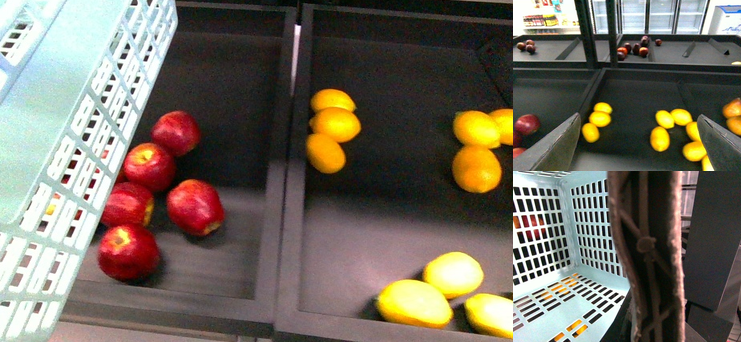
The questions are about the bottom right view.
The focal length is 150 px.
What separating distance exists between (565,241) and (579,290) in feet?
0.375

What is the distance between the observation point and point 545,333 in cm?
21.0

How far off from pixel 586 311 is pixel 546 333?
0.208ft

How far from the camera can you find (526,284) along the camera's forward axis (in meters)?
0.285

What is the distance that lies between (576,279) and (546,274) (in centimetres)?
6.3

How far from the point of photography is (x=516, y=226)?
256 millimetres

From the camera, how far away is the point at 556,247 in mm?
315

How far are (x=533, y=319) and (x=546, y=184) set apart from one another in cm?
24.0

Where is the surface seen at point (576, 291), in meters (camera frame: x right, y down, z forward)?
(-0.101, 0.070, 0.292)

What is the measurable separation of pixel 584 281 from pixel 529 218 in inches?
6.33

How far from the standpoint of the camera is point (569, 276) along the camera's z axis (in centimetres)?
33.5

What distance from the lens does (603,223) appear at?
11.57 inches

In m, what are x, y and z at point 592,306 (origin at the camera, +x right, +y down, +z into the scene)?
(-0.061, 0.089, 0.260)

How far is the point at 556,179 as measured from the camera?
277 mm

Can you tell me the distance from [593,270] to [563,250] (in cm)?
8.1

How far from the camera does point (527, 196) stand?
0.258 metres

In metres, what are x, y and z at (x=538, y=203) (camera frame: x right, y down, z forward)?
(-0.165, -0.099, 0.273)

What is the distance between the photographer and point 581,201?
297mm
